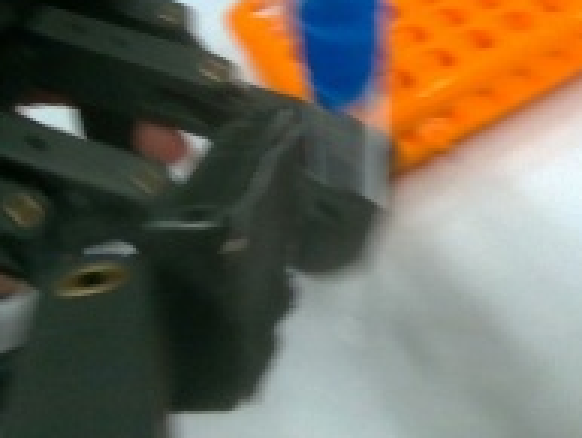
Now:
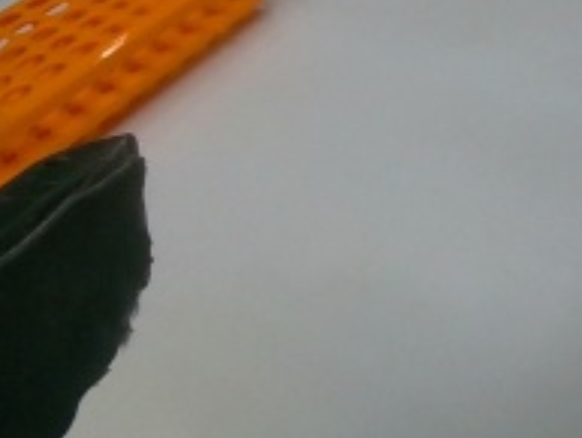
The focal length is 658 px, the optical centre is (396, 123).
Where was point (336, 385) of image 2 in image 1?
out of view
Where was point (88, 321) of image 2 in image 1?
on the gripper
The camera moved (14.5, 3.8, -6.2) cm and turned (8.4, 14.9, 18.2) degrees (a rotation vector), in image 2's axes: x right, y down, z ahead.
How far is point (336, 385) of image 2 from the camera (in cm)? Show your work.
Same point in image 1: out of view, so can't triangulate
Estimated depth ≈ 24.6 cm
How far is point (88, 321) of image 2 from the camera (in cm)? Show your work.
Same point in image 1: it moves with the camera, so can't triangulate
Estimated depth ≈ 7.2 cm
